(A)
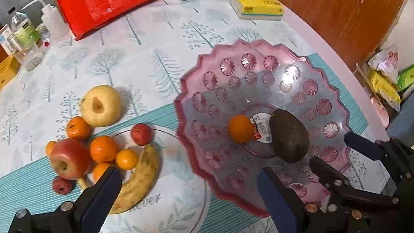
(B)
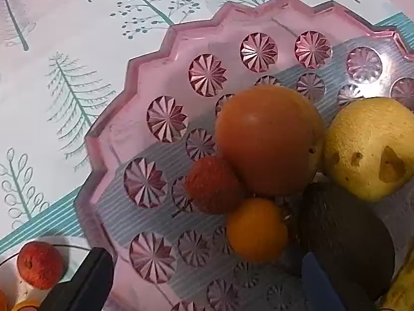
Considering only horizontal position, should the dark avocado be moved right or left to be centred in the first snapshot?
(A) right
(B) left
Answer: (B) left
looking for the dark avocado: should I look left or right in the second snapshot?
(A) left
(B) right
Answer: (B) right
